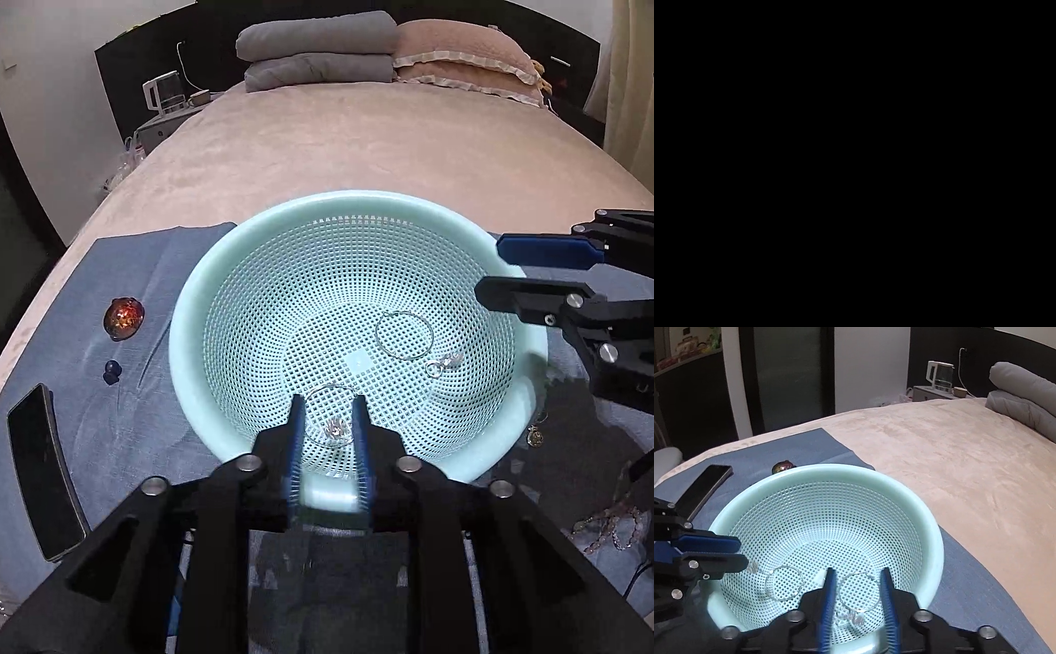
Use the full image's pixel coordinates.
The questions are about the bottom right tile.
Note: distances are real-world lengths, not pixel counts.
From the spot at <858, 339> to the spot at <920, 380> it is 69.5cm.
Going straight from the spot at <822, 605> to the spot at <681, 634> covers 21.2cm.
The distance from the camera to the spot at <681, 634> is 14.2cm.
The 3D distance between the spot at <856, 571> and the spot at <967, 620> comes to 12.9cm.
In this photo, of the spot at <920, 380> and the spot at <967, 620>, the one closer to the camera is the spot at <967, 620>.
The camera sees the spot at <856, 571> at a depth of 22.1cm.
